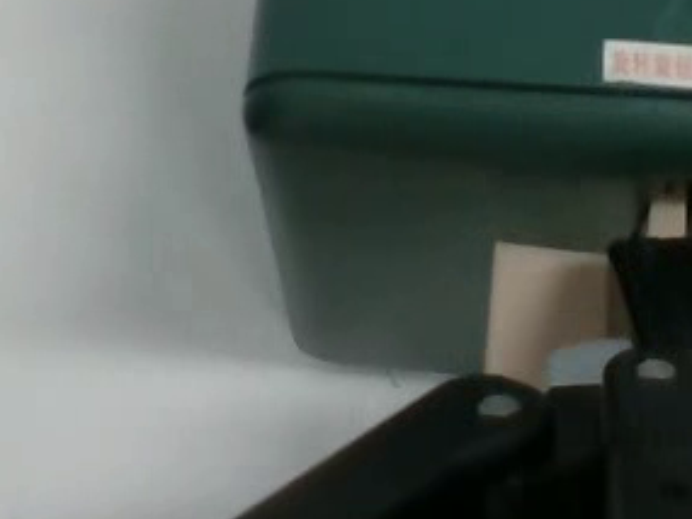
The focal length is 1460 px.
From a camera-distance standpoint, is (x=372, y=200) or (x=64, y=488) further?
(x=64, y=488)

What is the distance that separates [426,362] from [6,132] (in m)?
0.12

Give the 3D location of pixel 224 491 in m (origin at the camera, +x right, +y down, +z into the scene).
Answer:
(-0.028, 0.053, 0.344)

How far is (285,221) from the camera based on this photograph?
23.9 centimetres

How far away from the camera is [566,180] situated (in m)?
0.21

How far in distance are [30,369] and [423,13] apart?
185mm

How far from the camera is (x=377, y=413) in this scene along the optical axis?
1.143 ft

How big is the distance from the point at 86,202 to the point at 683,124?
0.667 ft

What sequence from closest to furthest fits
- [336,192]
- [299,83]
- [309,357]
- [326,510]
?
[326,510], [299,83], [336,192], [309,357]

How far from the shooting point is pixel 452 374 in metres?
0.34

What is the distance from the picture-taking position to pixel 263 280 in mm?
359

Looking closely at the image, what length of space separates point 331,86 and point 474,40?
0.02 metres

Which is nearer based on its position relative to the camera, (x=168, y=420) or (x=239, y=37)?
(x=168, y=420)

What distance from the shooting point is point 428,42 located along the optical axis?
20.0cm

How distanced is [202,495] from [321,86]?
0.17 meters

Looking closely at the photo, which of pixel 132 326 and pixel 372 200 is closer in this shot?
pixel 372 200

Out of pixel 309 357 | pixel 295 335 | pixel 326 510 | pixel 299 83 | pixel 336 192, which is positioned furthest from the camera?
pixel 309 357

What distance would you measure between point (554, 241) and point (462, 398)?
9.2cm

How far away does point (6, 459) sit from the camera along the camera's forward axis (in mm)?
348

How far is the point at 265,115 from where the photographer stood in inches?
8.00

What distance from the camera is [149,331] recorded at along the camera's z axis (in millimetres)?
357

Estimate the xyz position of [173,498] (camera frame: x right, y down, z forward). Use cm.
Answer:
(-3.9, 5.4, 34.4)

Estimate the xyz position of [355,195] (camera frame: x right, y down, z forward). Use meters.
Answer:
(0.001, -0.010, 0.221)
